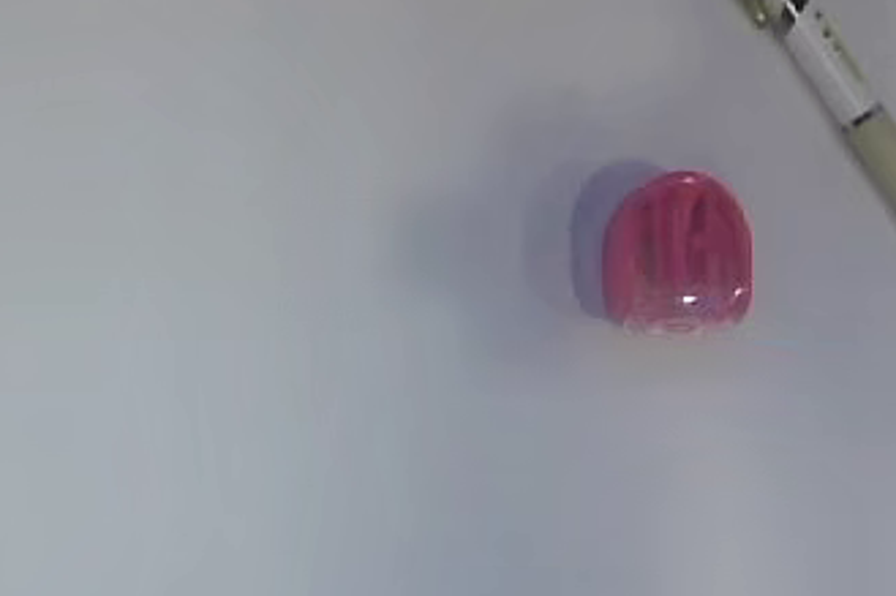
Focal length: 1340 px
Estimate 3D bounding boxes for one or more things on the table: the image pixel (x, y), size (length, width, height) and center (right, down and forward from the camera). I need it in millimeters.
1. pink pencil sharpener: [676, 254], [40, 36, 16], [58, -11, 354] mm

